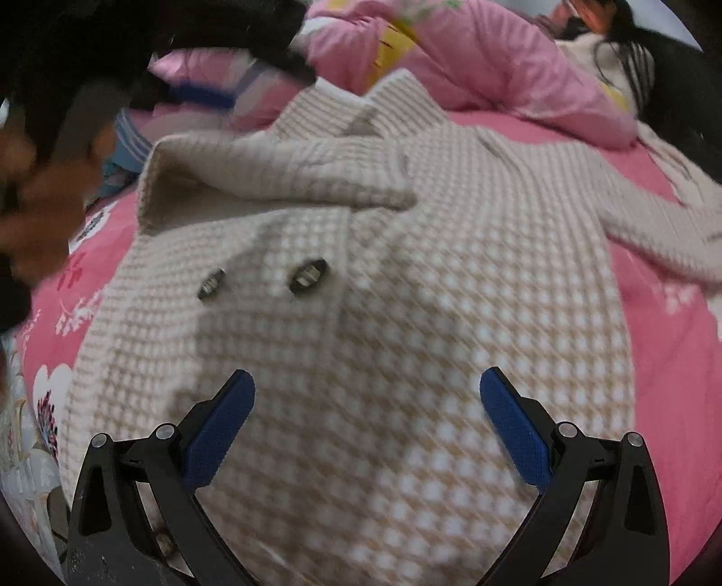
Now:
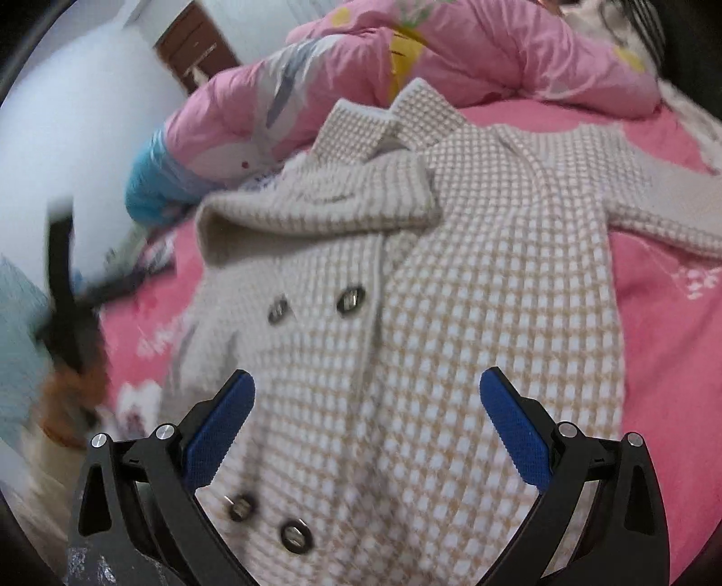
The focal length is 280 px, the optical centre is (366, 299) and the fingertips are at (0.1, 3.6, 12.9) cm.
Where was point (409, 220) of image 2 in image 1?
[386, 195]
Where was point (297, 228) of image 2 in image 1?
[255, 186]
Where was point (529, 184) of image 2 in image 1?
[514, 183]
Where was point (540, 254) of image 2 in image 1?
[535, 249]
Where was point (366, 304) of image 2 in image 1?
[330, 283]
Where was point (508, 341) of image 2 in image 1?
[507, 337]
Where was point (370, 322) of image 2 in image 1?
[334, 304]
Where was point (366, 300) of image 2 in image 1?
[330, 277]
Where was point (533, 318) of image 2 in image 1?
[533, 314]
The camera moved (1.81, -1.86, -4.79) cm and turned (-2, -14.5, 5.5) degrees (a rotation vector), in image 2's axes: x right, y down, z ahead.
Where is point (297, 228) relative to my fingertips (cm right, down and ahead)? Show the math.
Same point in image 1: (255, 186)
Lens distortion: too large to triangulate
Estimated depth ≈ 28.5 cm
Right of the camera ≈ -7.4 cm
Down from the camera ≈ -7.6 cm
From the fingertips = (right, down, depth) - fingertips = (-7.4, -7.6, 28.5) - (0.1, 3.6, 12.9) = (-7.5, -11.2, 15.6) cm
Would closing now pinch that exact spot? no
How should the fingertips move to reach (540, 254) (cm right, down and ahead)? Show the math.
Same point in image 1: (535, 249)
Lens distortion: large, but it has little effect on this depth
Without the rotation = (535, 249) rotated by (2, 14.5, -5.5) degrees = (646, 203)
Shift in x = 646 - 540 = 106 px
Pixels from centre = 646 - 366 = 280 px
Depth = (focal length * move right - pixels from centre * move ahead) / shift = (280 * 1.81 - 280 * (-4.79)) / 106 = (506.8 - (-1341.2)) / 106 = 1848 / 106 = 17.4 cm
Right of the camera ≈ 12.7 cm
Down from the camera ≈ -3.3 cm
From the fingertips = (right, down, depth) - fingertips = (12.7, -3.3, 17.4) - (0.1, 3.6, 12.9) = (12.6, -6.9, 4.5) cm
Would closing now pinch that exact spot? no
